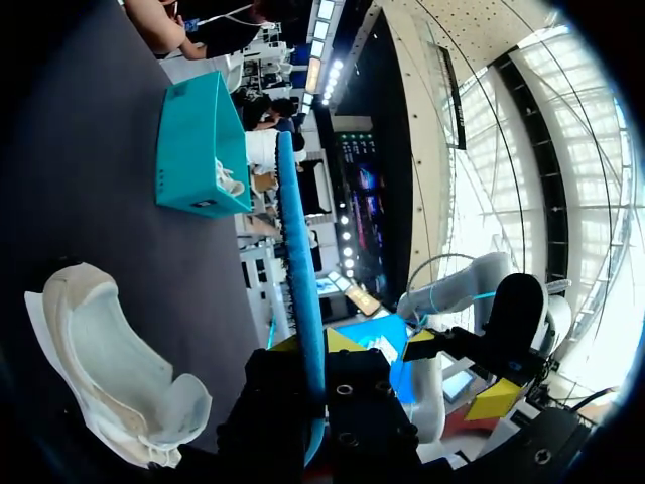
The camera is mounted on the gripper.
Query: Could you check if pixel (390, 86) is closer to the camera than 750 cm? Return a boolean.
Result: true
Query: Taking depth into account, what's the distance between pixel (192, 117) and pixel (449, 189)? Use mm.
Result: That's roughly 6574 mm.
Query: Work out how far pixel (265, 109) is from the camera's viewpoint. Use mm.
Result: Pixel (265, 109) sits about 1648 mm away.
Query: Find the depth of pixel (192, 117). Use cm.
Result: Maybe 31.4 cm.
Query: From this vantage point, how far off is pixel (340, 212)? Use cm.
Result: I'd say 661.2 cm.
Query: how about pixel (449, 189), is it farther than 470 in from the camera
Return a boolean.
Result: false
